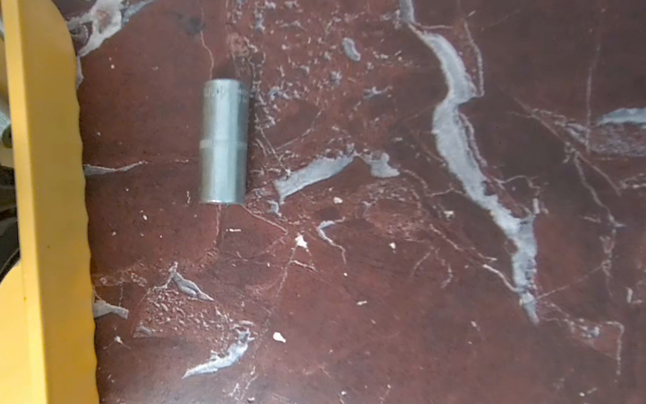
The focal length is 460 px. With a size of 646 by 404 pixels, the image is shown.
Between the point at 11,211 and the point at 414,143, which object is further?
the point at 414,143

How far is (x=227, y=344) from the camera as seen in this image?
0.201 metres

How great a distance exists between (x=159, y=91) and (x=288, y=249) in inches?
3.46

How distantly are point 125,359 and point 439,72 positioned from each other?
0.179 metres

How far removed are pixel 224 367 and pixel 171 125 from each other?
10.5 cm

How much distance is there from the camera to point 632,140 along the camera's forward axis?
0.208 m

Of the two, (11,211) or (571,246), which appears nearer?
(11,211)

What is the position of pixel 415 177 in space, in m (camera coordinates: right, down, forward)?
(0.034, -0.008, 0.205)

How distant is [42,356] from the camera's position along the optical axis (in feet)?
0.437

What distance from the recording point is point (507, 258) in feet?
0.676

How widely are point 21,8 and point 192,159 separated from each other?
0.086 m

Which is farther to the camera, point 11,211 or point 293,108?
point 293,108

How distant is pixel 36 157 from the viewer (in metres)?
0.141

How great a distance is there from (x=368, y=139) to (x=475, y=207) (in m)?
0.049

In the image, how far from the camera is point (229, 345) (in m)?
0.201

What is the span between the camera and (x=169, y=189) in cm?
20.2

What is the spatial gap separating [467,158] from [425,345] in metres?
0.072

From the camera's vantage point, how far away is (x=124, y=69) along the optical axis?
0.665 ft

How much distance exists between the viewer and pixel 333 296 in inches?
8.01

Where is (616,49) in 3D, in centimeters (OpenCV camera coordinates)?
(10.4, -5.1, 20.9)

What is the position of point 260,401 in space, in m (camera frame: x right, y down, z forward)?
(-0.028, 0.083, 0.201)
